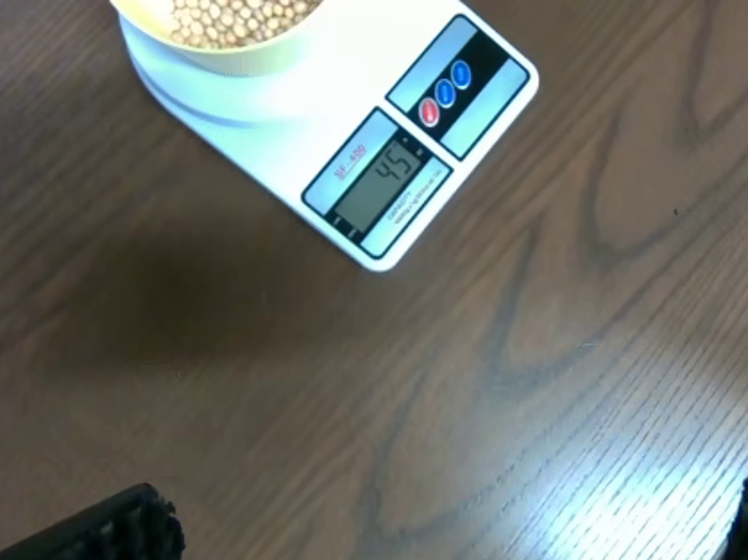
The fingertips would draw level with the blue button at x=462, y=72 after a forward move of 28.8 cm.
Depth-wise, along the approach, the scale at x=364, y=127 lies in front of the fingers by 26.4 cm.
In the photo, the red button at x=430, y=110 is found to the left of the gripper.
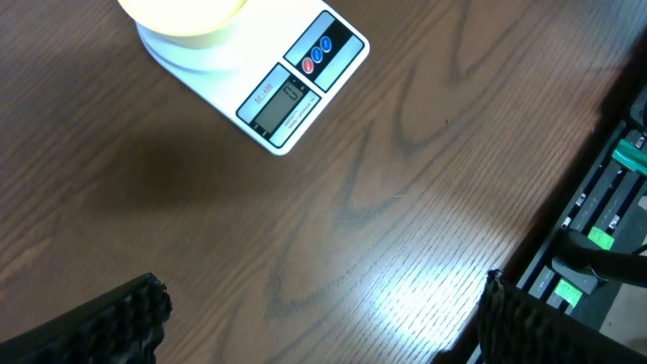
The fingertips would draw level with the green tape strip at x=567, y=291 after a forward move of 17.2 cm.
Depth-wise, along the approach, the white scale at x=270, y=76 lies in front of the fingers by 26.2 cm.
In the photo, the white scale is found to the left of the gripper.
